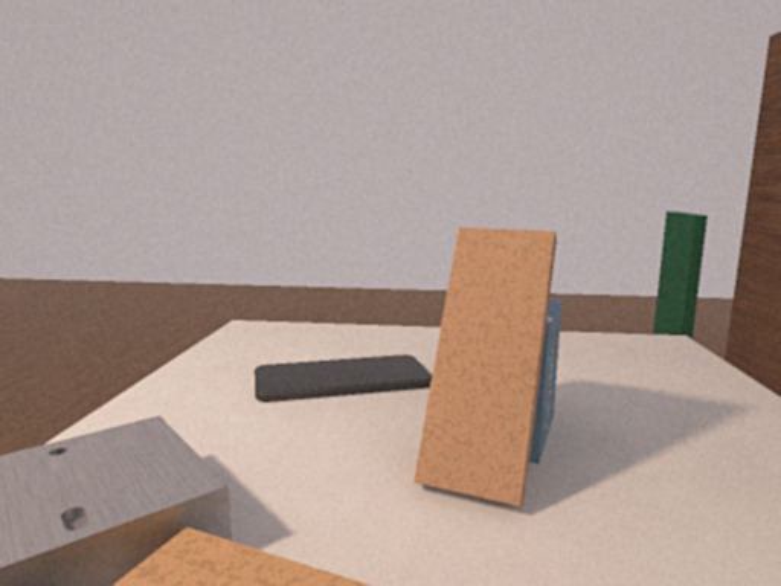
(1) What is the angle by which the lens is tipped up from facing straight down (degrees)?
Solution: 78 deg.
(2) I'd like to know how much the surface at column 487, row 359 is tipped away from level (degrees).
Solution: 61 deg.
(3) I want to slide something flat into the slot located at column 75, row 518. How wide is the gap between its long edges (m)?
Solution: 0.009 metres.
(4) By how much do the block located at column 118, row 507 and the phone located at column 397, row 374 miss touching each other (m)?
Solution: 0.100 metres.
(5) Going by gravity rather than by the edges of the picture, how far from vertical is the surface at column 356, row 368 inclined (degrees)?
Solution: 90 deg.
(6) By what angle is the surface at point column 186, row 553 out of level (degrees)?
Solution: 0 deg.
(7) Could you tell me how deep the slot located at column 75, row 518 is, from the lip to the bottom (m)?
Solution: 0.005 metres.
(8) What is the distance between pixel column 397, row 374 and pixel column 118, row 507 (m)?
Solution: 0.258 metres.
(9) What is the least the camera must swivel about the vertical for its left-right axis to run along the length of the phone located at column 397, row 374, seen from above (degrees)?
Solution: 14 deg.
